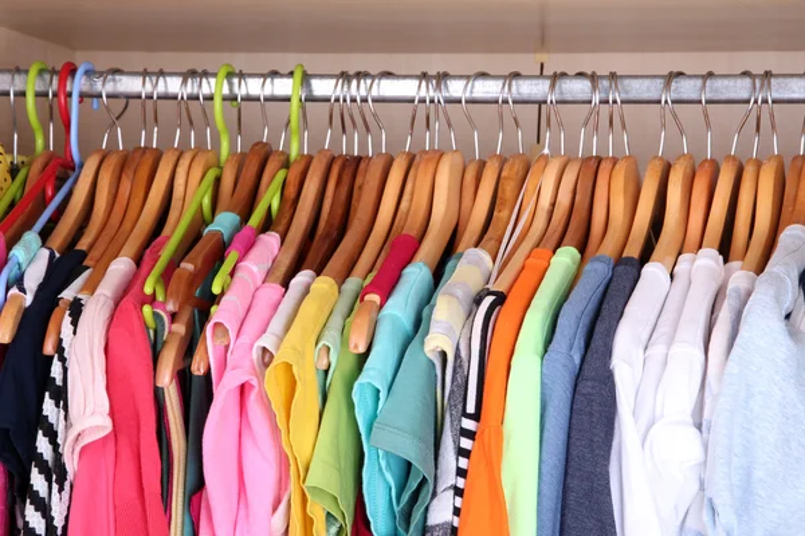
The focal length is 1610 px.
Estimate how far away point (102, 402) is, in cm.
152.0
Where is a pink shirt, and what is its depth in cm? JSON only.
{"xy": [91, 365], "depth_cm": 153.2}
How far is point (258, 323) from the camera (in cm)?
154.3
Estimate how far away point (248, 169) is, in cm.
172.7
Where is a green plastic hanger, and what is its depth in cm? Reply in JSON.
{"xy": [196, 200], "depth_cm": 169.0}
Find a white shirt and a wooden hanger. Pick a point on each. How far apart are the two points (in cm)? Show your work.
White shirt: at (662, 345), depth: about 146.5 cm
Wooden hanger: at (93, 233), depth: about 170.6 cm
Gap across the image: about 57.2 cm
Depth gap = 170.6 - 146.5 = 24.1 cm
Straight-line distance = sqrt(gap across the image^2 + depth gap^2) = sqrt(57.2^2 + 24.1^2) = 62.1 cm
